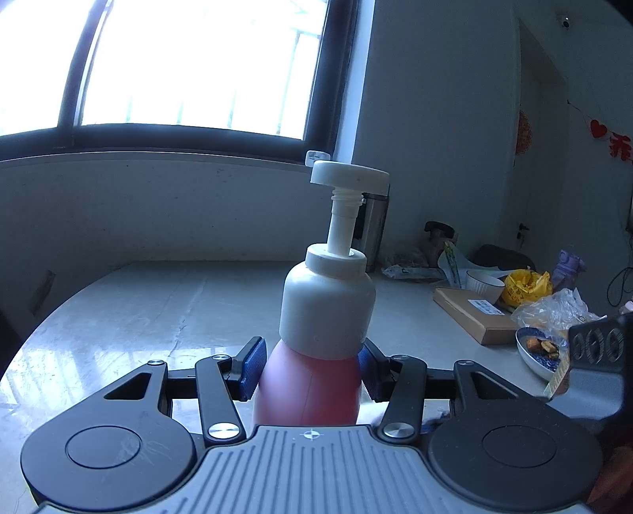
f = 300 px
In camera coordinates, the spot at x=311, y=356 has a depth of 11.1 cm.
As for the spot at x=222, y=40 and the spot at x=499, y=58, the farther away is the spot at x=499, y=58.
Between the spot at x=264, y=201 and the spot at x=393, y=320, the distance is 43.4 cm.
